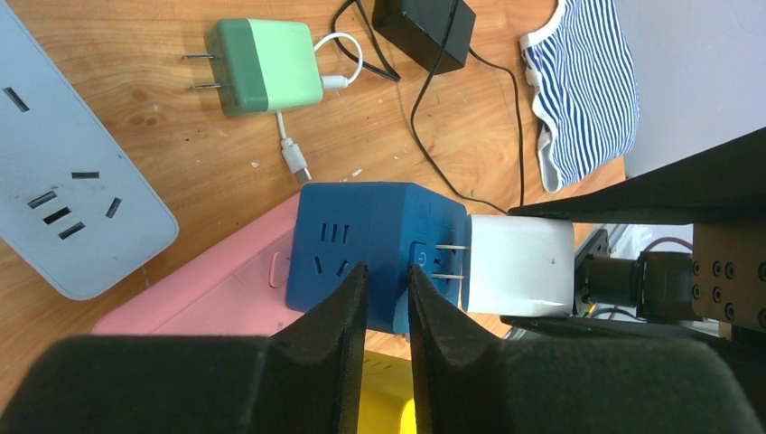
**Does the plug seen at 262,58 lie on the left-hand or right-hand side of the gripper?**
left

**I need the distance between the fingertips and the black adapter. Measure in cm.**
around 18 centimeters

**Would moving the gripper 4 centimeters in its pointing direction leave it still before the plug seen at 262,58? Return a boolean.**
true

